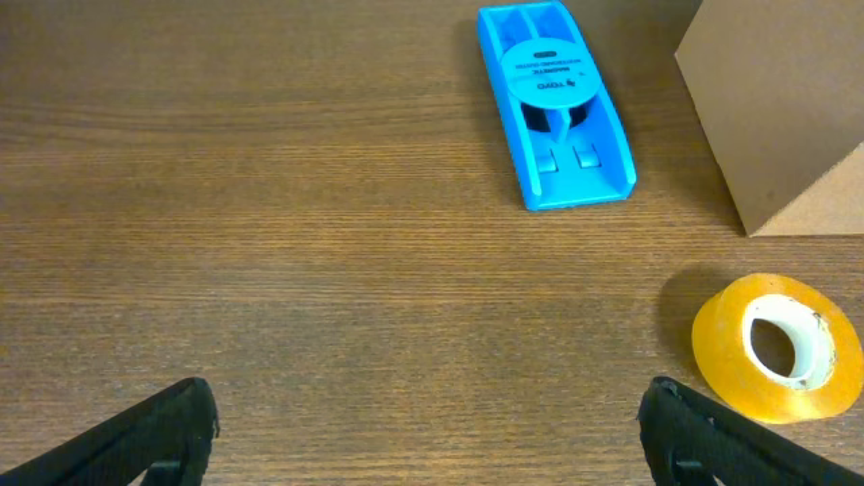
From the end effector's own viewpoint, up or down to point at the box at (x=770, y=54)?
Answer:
up
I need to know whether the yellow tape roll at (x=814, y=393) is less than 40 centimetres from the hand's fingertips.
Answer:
yes
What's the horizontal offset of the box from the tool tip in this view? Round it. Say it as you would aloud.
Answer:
right fifteen centimetres
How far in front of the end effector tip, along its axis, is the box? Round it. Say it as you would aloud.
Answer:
fourteen centimetres
